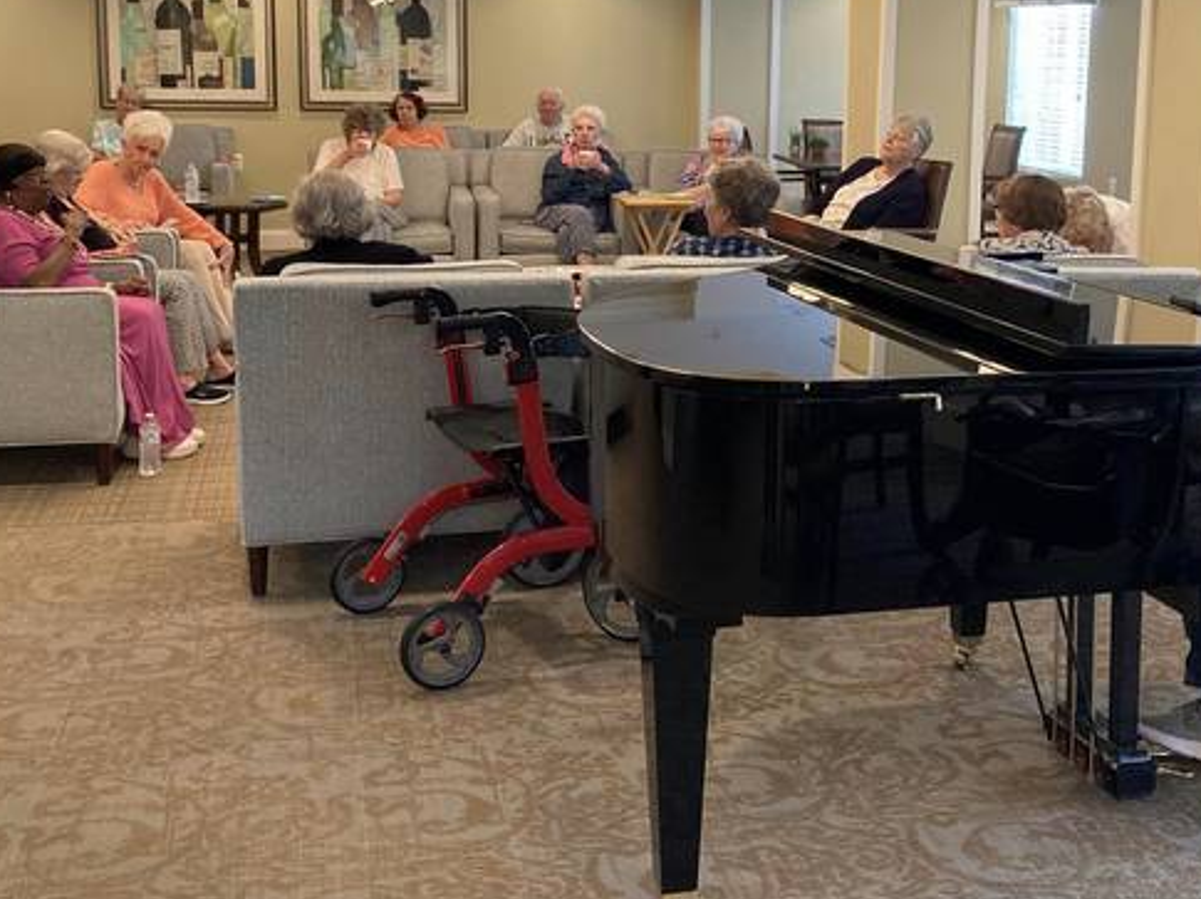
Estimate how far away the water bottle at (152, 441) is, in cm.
519.9
